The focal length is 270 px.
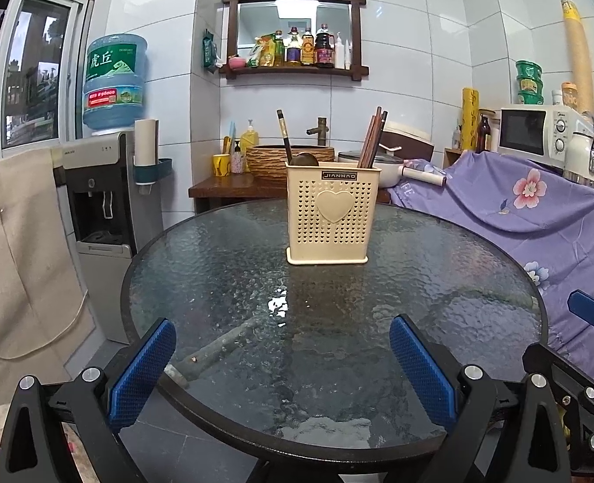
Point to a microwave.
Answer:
[533, 130]

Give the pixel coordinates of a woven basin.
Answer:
(280, 161)

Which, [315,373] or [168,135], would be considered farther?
[168,135]

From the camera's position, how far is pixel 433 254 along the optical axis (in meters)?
0.483

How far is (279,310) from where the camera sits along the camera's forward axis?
0.322 metres

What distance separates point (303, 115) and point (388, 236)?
99.1cm

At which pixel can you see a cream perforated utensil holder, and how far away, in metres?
[333,213], 0.396 metres

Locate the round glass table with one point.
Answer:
[240,297]

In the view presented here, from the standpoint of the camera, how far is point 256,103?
126.9 cm

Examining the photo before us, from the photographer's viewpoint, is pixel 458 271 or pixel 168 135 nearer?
pixel 458 271

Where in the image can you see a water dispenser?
(103, 209)

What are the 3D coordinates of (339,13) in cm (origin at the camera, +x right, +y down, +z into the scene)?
(25.3, -124.5, 105.9)

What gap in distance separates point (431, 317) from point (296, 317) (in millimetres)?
176

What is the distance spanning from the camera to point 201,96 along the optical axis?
3.309 feet

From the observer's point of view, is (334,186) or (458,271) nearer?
(334,186)

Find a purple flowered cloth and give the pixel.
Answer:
(524, 227)

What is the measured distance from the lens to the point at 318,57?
42.45 inches

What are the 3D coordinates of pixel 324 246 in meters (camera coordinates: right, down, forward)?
(0.043, 0.008, 0.419)

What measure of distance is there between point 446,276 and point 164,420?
40.01 inches

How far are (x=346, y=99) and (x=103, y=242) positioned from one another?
1.326 m

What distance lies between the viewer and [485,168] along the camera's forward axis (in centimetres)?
94.0

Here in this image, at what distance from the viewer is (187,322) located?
0.287m

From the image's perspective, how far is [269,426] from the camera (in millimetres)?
175
